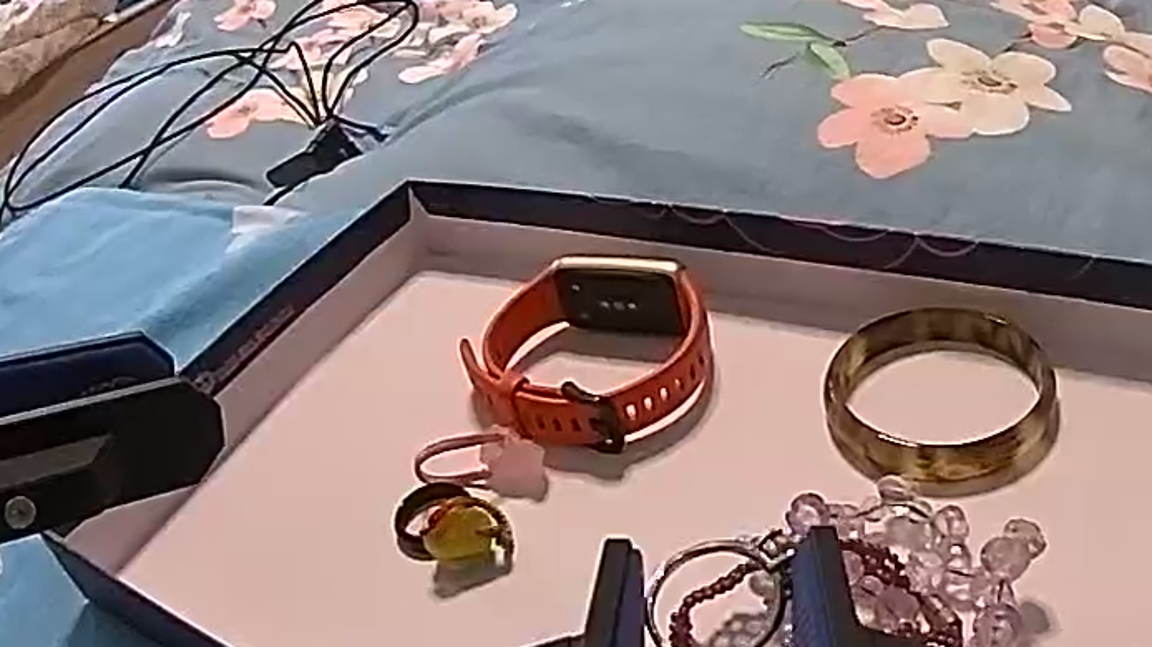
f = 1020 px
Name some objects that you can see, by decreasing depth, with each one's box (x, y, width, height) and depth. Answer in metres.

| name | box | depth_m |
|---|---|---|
| orange smartwatch | [460, 255, 252, 198] | 0.308 |
| pink hair tie | [415, 426, 133, 72] | 0.267 |
| brown bangle | [823, 305, 238, 181] | 0.244 |

